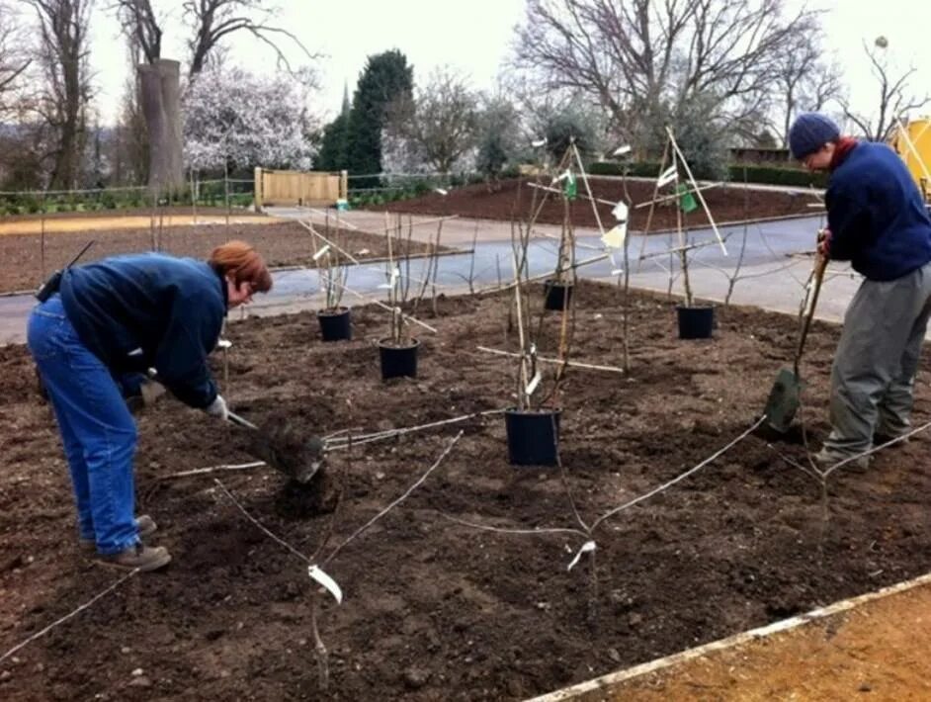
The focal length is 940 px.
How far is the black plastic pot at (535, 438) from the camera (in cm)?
416.4
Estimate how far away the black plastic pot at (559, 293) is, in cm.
786.1
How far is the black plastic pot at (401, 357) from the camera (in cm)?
574.2
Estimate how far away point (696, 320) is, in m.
6.918
